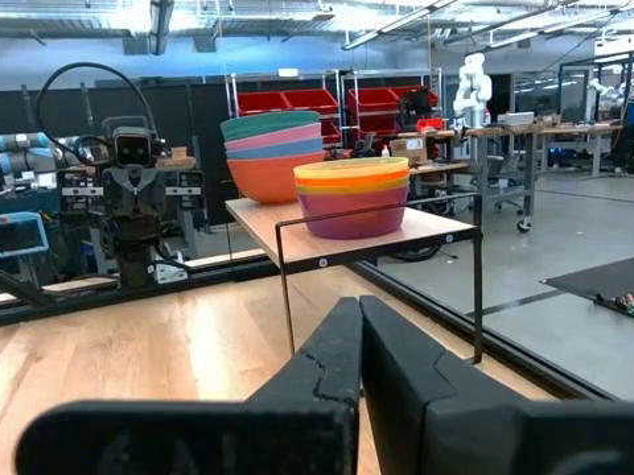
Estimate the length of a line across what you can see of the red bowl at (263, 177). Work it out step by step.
Physical size ~ 6.3 cm
Edges: (276, 158), (280, 202)
Apparent size = sqrt((280 - 276)**2 + (202 - 158)**2) = 44 px
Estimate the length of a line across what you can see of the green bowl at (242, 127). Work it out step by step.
Physical size ~ 13.3 cm
Edges: (222, 132), (313, 112)
Apparent size = sqrt((313 - 222)**2 + (132 - 112)**2) = 93 px
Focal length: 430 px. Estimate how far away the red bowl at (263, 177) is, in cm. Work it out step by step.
Depth = focal length * physical size / apparent size = 430 * 6.3 / 44 = 61.6 cm
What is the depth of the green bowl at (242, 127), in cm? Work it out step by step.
Depth = focal length * physical size / apparent size = 430 * 13.3 / 93 = 61.5 cm
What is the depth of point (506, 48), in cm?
512.8
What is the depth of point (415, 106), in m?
4.71
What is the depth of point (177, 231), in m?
3.13
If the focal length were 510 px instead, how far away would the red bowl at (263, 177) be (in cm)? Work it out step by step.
Depth = focal length * physical size / apparent size = 510 * 6.3 / 44 = 73.0 cm
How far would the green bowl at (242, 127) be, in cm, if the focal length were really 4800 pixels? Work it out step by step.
Depth = focal length * physical size / apparent size = 4800 * 13.3 / 93 = 686.5 cm
